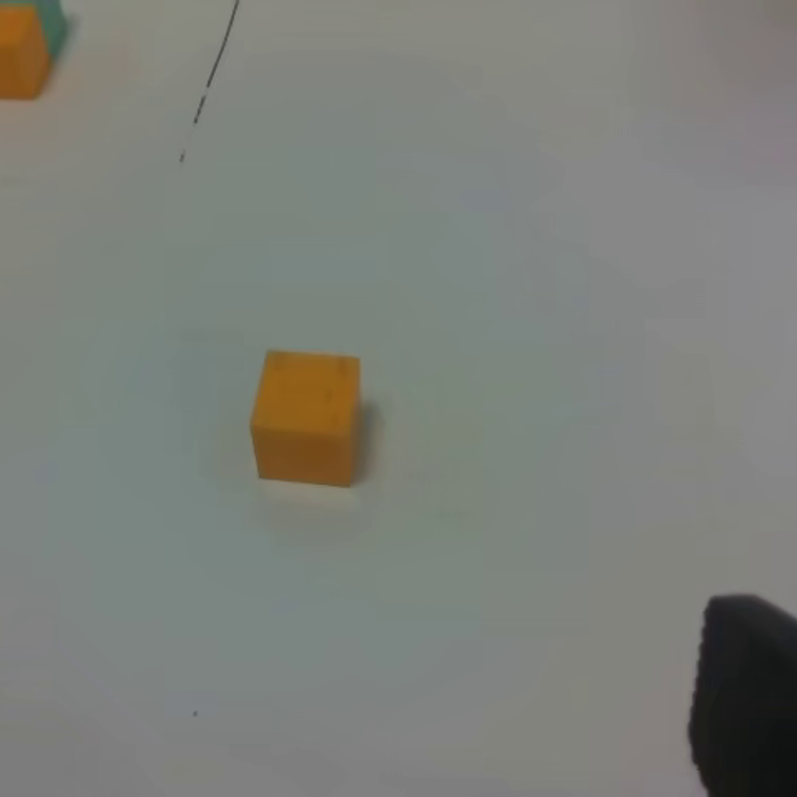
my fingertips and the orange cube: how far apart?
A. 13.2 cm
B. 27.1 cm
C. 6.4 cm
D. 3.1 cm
B. 27.1 cm
